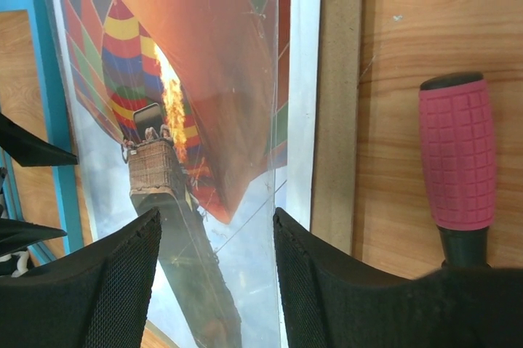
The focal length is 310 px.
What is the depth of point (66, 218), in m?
0.416
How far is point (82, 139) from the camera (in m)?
0.349
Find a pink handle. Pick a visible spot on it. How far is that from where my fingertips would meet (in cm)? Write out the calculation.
Where the fingertips would meet: pixel (216, 213), depth: about 14.9 cm
Pink handle: pixel (457, 141), depth: about 10.1 cm
Forward = object depth - fingertip depth = 10.1 - 14.9 = -4.8 cm
Right of the fingertips: about 8.1 cm
Down from the fingertips: about -3.0 cm
Distance = sqrt(forward^2 + right^2 + down^2) = sqrt((-4.8)^2 + 8.1^2 + (-3.0)^2) = 9.9 cm
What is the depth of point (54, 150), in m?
0.350
